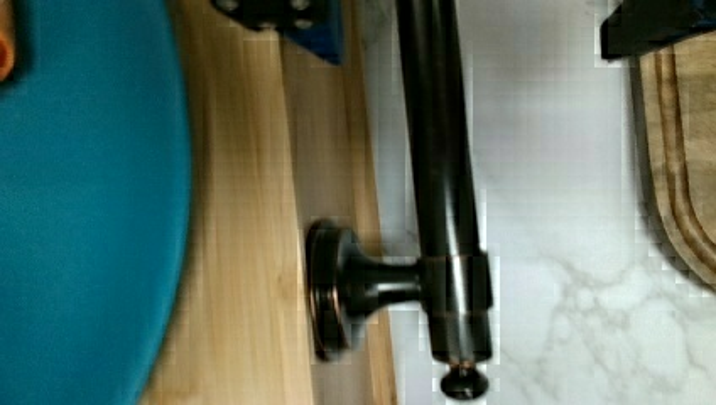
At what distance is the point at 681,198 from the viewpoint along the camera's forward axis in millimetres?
231

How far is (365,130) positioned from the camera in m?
0.268

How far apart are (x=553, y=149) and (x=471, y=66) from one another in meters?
0.058

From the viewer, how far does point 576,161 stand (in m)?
0.256

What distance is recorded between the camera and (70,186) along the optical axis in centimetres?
15.7

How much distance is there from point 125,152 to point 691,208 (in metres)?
0.228

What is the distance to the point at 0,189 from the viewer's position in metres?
0.163

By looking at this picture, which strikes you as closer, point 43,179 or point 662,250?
point 43,179

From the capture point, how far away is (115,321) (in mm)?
146

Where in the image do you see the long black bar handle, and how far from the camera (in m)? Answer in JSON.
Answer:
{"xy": [439, 184], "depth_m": 0.181}

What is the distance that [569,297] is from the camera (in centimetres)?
25.7

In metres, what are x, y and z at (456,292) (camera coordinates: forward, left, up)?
(0.177, -0.031, -0.033)

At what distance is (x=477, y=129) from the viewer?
0.267 metres

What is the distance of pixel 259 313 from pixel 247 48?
7.7cm

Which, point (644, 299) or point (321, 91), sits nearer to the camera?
point (321, 91)

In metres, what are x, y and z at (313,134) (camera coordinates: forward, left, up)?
(0.199, 0.020, 0.024)

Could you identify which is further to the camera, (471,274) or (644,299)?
(644,299)

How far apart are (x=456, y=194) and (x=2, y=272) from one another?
0.149 m
